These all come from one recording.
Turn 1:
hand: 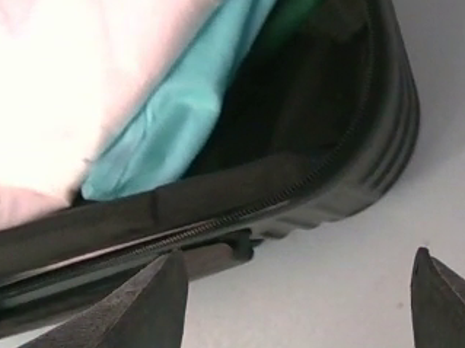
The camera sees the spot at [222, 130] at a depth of 367 mm.
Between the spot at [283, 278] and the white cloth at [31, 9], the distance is 219 mm.
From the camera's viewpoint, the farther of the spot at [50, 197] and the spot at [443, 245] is the spot at [50, 197].
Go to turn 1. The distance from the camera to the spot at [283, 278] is 367 mm.
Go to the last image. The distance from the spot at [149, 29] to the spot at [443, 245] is 195 mm.
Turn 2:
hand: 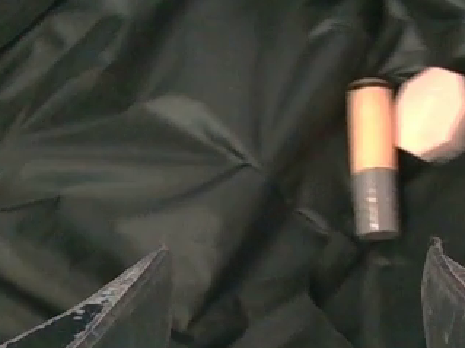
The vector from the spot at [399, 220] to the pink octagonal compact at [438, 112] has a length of 80 mm.
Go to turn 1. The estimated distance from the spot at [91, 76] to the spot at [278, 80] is 105 mm.
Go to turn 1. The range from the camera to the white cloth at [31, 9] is 392 mm.
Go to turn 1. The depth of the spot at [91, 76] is 364 mm.
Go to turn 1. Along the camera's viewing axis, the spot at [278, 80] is 362 mm out.
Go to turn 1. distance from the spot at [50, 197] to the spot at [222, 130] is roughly 111 mm
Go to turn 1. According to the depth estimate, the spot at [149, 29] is 345 mm from the camera.
